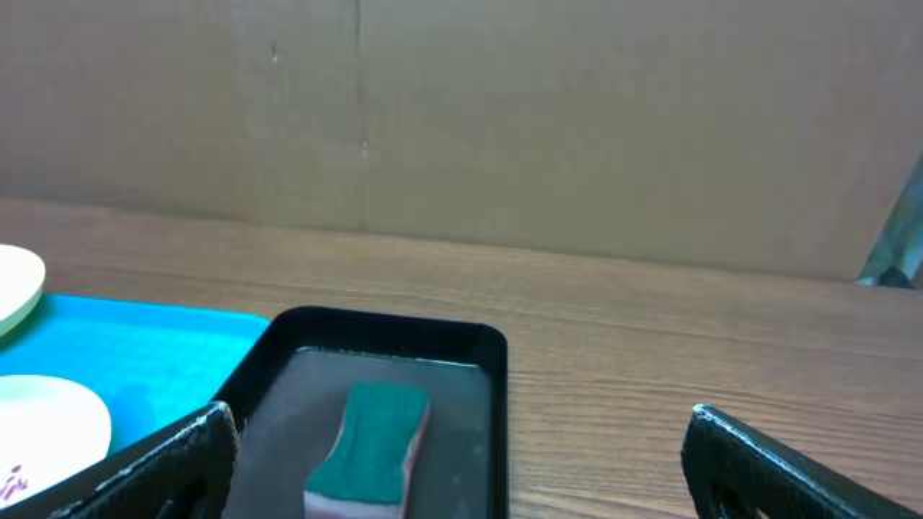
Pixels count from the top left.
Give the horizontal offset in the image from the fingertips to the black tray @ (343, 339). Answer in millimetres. Roughly 98 mm left.
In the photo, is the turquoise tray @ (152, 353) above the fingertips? Yes.
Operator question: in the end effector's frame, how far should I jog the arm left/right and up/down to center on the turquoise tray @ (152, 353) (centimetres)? You'd move 25.2 cm left and 15.9 cm down.
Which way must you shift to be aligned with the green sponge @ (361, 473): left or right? Looks like left.
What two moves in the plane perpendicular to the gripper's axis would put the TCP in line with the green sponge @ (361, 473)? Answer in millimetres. The gripper should go 54 mm left and 146 mm down.
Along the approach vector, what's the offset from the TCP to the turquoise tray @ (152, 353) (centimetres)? Approximately 24.0 cm.
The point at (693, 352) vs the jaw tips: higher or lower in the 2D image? In the 2D image, the point at (693, 352) appears higher than the jaw tips.
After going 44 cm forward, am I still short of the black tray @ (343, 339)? no
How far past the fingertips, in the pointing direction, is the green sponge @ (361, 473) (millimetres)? 114 mm in the pointing direction.
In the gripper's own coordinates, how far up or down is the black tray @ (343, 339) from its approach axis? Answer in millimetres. The TCP, moving up or down in the gripper's frame to center on the black tray @ (343, 339), needs to go 156 mm down.
